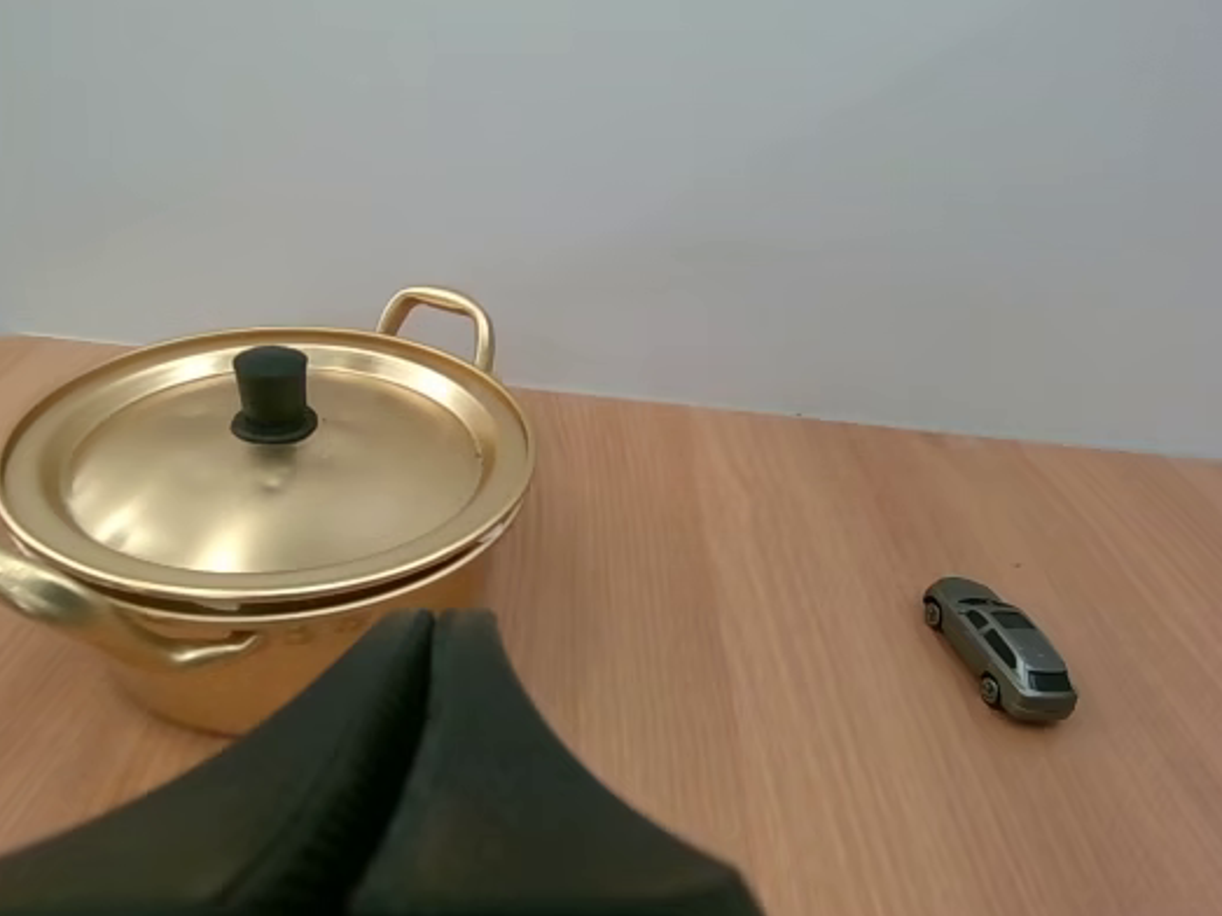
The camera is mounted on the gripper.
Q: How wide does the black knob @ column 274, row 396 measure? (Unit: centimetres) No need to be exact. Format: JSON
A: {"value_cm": 2}
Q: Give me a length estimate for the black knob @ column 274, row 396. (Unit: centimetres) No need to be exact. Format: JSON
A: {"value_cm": 3}
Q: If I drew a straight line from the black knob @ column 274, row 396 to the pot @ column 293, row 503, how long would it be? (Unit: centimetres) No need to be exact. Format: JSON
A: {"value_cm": 4}
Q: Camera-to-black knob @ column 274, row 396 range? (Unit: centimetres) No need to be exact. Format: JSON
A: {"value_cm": 28}
